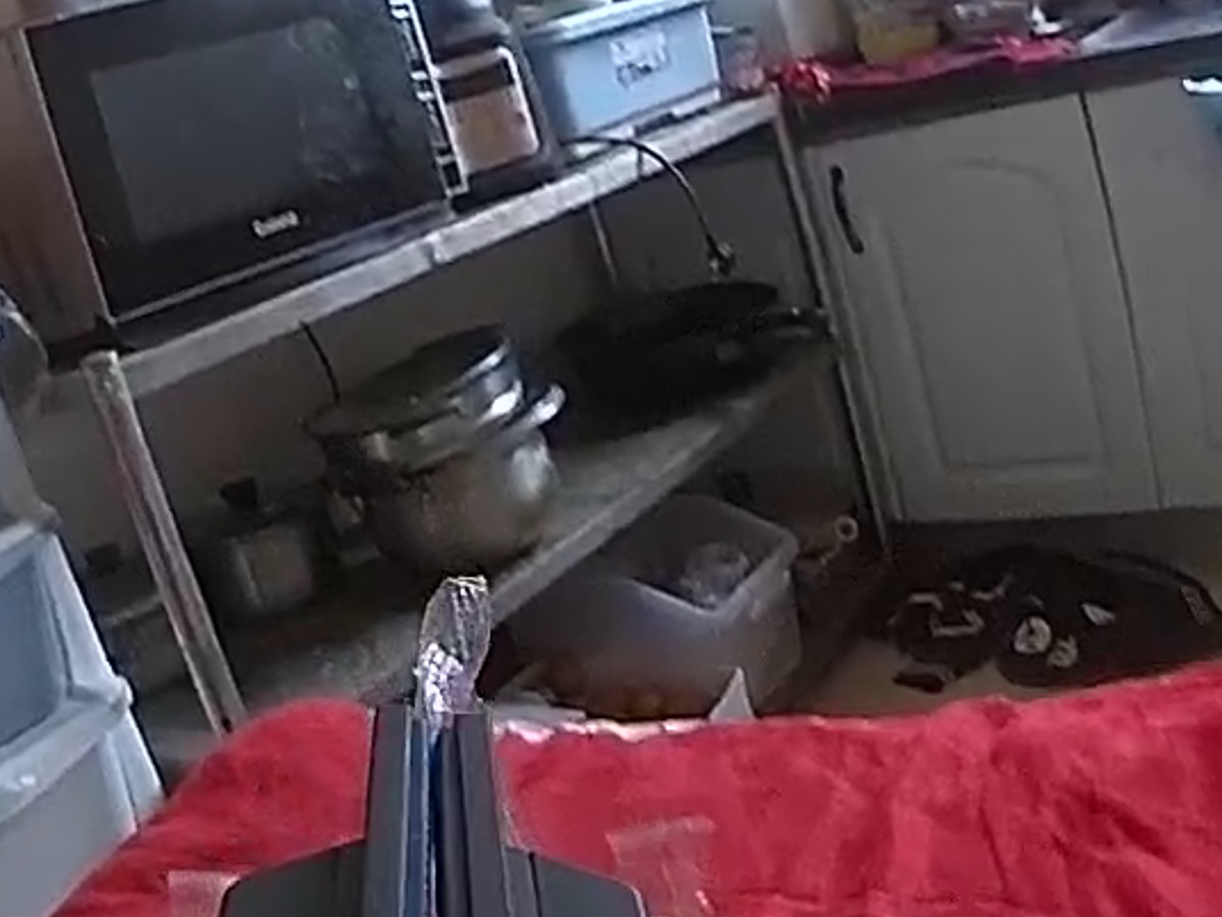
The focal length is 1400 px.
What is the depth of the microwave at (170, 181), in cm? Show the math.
Actual span ≈ 26.1 cm
Opposite edges: (103, 7), (213, 292)
Span in the image = √((213 − 103)² + (292 − 7)²) = 305 px
Depth = focal length × actual span ÷ span in the image = 1400 × 26.1 ÷ 305 = 119.8 cm
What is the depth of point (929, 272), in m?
1.858
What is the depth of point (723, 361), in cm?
182.4
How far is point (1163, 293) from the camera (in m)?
1.643
